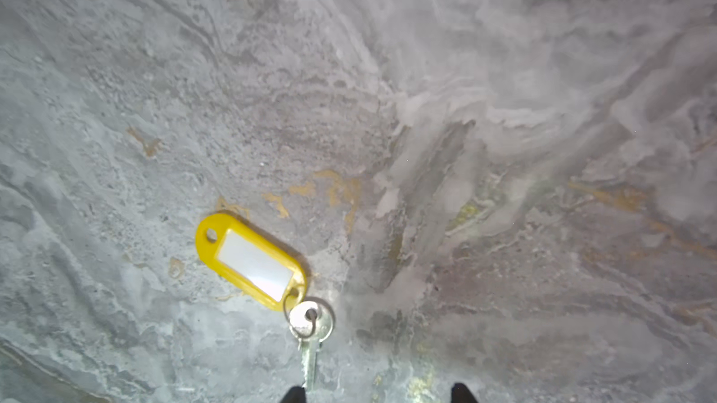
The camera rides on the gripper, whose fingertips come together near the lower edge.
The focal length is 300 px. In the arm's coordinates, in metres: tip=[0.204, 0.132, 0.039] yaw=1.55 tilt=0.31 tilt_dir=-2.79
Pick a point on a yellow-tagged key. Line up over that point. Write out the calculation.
Yellow-tagged key: pixel (245, 258)
Going straight down, the gripper lands at: (380, 345)
Offset right in the image: about -0.053 m
Offset up in the image: about 0.034 m
Image right, in the arm's axes = (cos(yaw), sin(yaw)) = (cos(1.55), sin(1.55)) = (0.021, 1.000)
Image up, in the arm's axes = (-sin(yaw), cos(yaw)) = (-1.000, 0.021)
Move = offset right * image right + offset up * image up = -0.053 * (0.021, 1.000) + 0.034 * (-1.000, 0.021) = (-0.035, -0.052) m
Goal = tip + move = (0.204, 0.132) + (-0.035, -0.052) = (0.169, 0.080) m
Length of the move = sqrt((-0.035)^2 + (-0.052)^2) = 0.063 m
Lined up before the move (within 0.02 m)? 0.063 >= 0.02, so no
